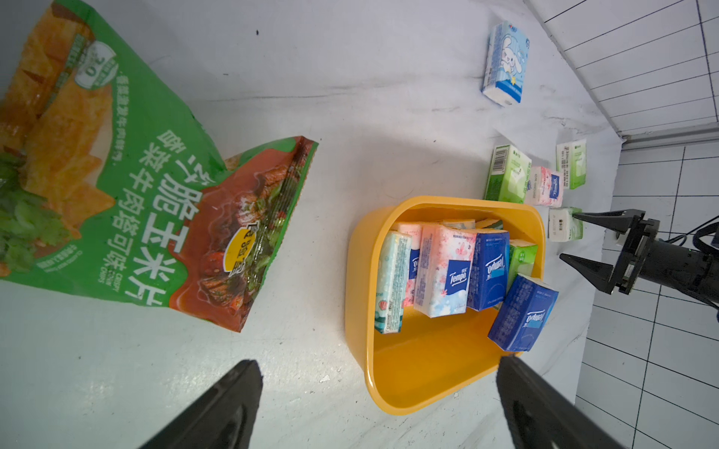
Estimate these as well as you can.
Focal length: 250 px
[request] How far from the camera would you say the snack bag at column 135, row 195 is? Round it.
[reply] Approx. 4 inches.
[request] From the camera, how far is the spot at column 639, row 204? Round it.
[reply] Approx. 24 inches.
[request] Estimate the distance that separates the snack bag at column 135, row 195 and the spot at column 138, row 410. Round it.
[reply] Approx. 6 inches.
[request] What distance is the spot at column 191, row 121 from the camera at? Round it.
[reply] Approx. 5 inches.
